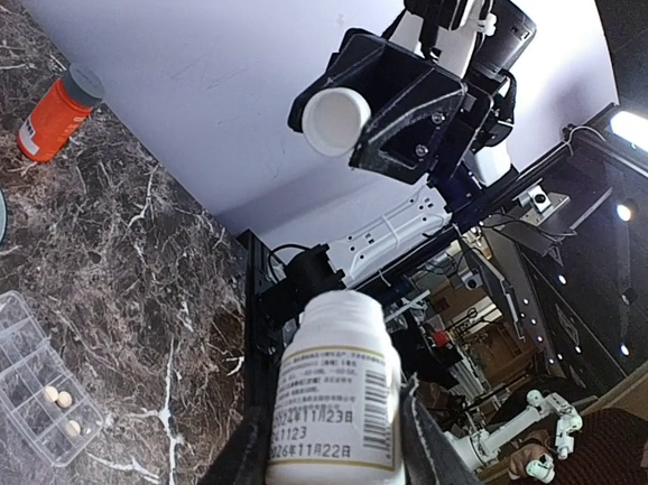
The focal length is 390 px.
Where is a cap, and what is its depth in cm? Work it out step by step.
Position in the image: (336, 120)
Endpoints: (316, 150), (349, 90)
Size in pixels = √((349 − 316)² + (150 − 90)²) = 68 px
True size ≈ 2.9 cm
Distance from the camera = focal length × true size / size in pixels = 390 × 2.9 / 68 = 16.6 cm
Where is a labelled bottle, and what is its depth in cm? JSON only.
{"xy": [336, 395], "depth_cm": 8.1}
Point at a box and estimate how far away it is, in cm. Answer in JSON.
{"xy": [22, 351], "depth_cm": 21.8}
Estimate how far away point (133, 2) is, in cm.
53.3
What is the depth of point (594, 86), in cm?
73.0
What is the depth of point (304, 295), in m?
0.555
